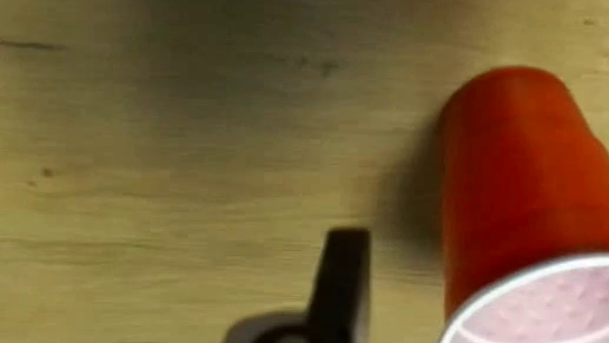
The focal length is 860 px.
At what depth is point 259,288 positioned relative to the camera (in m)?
0.456

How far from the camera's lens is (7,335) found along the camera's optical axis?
1.567 ft

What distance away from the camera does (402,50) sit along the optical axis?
0.354 metres

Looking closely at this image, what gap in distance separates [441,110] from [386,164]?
3.9 cm

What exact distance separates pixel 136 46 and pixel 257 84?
0.050 meters

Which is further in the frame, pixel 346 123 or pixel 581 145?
pixel 346 123

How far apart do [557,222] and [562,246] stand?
13 millimetres

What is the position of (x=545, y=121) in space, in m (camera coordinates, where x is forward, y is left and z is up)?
(0.321, -0.092, 0.019)

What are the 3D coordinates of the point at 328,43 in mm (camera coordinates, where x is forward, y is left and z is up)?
(352, -10, 52)

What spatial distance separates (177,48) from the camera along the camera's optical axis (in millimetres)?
353

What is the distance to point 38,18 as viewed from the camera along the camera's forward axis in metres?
0.344

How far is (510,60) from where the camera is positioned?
1.168ft

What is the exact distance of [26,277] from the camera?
447mm

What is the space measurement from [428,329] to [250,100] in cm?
18.5

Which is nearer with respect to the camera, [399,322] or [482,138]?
[482,138]

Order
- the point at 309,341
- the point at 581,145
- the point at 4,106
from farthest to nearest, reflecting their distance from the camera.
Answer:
the point at 4,106, the point at 581,145, the point at 309,341

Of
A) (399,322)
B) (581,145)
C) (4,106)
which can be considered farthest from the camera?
(399,322)

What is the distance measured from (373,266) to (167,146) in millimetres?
126

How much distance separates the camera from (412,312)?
470 mm

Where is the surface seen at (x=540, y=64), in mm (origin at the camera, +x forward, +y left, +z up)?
(358, -100, 46)

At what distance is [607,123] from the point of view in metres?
0.379

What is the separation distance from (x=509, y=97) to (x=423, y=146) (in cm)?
6.0

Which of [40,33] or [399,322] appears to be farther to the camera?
[399,322]
